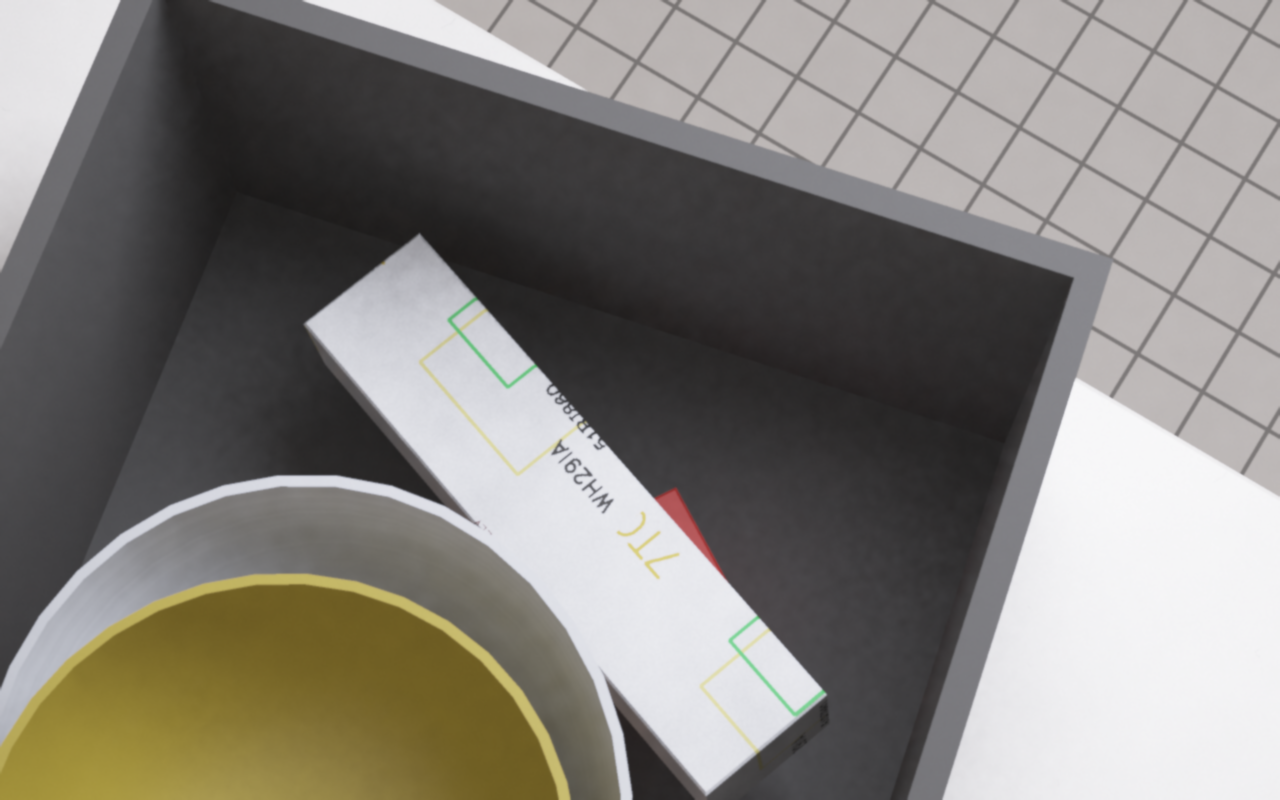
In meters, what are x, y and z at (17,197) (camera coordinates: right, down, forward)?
(-0.220, -0.071, 1.005)

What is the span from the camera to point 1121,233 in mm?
1869

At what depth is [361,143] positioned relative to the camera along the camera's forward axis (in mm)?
912

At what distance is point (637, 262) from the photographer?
0.929 metres

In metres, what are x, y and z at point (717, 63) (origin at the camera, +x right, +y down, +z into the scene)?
(0.052, -0.225, 1.906)

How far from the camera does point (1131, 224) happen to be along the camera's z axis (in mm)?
1871

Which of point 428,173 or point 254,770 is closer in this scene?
point 254,770

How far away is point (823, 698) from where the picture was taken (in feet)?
2.801

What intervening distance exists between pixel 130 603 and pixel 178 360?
0.544ft

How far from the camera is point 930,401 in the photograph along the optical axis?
3.147ft

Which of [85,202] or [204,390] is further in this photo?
[204,390]

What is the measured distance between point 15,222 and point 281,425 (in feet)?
0.403

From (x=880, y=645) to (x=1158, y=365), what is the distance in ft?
3.055

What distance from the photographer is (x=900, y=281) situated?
864mm

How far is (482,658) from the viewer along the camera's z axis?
789 mm

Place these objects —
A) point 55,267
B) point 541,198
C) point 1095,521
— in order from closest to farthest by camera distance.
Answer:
point 55,267 < point 541,198 < point 1095,521

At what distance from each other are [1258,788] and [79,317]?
1.351ft

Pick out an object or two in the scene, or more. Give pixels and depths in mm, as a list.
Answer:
- box (571,523): 878 mm
